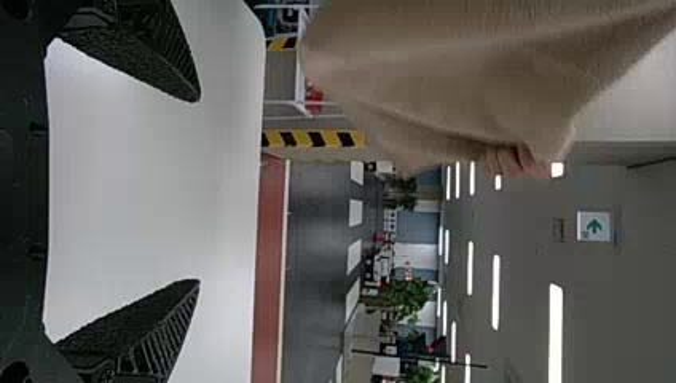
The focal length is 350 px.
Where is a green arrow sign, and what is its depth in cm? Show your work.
Pixel: (595, 225)
Edges: (594, 211), (594, 241)
Span in the image = 241 - 211 = 30 px
Real span: about 23.9 cm
Distance from the camera = focal length * real span / span in the image = 350 * 23.9 / 30 = 278.8 cm
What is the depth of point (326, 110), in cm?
212.6
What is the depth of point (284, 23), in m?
2.309
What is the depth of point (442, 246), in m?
9.368
